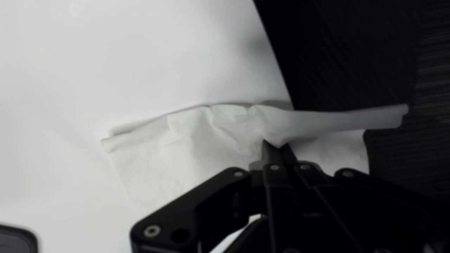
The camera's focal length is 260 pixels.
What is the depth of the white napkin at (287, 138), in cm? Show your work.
True span ≈ 18.9 cm
Endpoints: (117, 171), (401, 117)
Span in pixels = √((401 - 117)² + (171 - 117)²) = 289 px
Distance from the camera = focal length · true span / span in pixels = 260 · 18.9 / 289 = 17.0 cm
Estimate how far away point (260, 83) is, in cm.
15.8
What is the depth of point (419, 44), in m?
0.88
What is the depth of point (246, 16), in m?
0.14
